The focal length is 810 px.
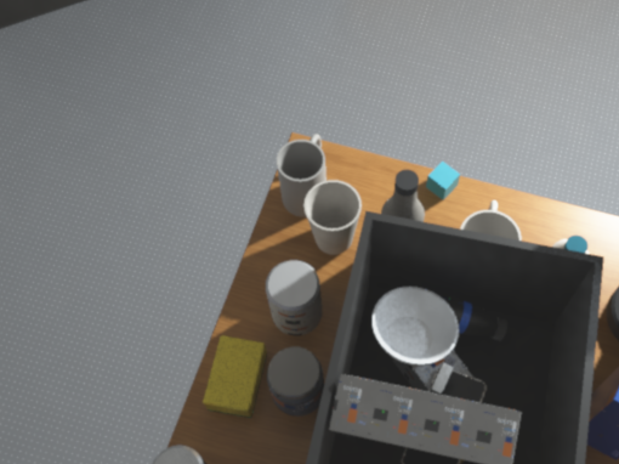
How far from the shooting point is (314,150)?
1210mm

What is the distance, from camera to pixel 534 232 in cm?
124.0

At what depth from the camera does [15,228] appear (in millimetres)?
2246

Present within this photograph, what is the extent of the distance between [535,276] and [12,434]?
1.450 meters

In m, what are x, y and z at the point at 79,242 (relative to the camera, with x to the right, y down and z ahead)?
(-0.615, 0.029, 2.219)

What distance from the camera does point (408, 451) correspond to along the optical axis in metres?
1.017

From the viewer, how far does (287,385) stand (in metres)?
1.052

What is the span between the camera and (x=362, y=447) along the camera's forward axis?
1.103 metres

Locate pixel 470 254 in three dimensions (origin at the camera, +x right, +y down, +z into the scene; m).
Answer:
(0.208, 0.029, 1.036)

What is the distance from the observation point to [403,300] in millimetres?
1066

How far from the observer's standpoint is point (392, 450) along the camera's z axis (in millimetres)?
1099

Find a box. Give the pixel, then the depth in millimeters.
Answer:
[425, 420], 891 millimeters

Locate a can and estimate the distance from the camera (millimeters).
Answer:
(294,298), 1091 millimeters
